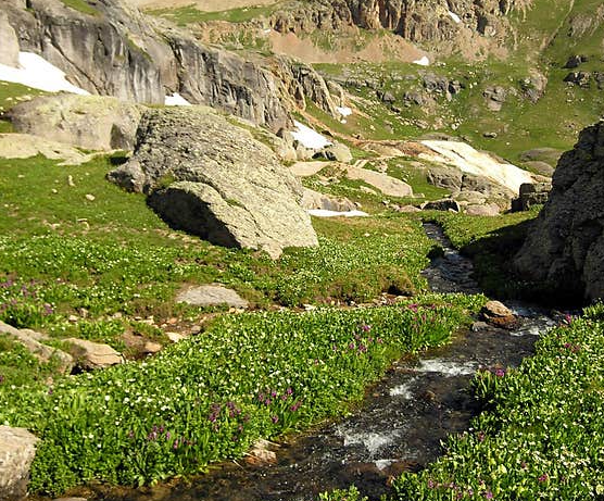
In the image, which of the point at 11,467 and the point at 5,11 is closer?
the point at 11,467

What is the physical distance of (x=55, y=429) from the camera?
11455 millimetres

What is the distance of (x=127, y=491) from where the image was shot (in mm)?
10790

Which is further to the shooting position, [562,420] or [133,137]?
[133,137]

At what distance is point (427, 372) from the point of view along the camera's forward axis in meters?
17.2

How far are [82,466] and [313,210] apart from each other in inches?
1575

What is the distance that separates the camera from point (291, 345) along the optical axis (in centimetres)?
1702

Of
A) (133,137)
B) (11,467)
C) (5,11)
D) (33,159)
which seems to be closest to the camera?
(11,467)

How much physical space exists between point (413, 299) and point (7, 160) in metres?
26.9

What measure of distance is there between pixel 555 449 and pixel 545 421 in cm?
147

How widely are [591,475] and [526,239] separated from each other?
23389 millimetres

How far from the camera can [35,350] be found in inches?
605

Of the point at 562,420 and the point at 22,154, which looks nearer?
the point at 562,420

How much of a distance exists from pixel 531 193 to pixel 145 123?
131ft

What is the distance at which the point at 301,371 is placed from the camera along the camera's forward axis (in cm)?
1536

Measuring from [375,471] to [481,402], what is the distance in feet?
15.4

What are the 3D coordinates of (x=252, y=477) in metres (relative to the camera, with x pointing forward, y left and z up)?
(11.45, 1.07, -4.94)

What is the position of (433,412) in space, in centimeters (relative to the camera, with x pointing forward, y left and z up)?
(1440, -365, -447)

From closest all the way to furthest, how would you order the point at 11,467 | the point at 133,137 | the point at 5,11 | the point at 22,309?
1. the point at 11,467
2. the point at 22,309
3. the point at 133,137
4. the point at 5,11

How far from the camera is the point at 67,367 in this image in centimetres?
1516

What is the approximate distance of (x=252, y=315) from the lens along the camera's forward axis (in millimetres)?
20854

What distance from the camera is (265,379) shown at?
14.5 meters

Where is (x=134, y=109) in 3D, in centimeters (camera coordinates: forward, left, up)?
(5629, 1730, 1454)
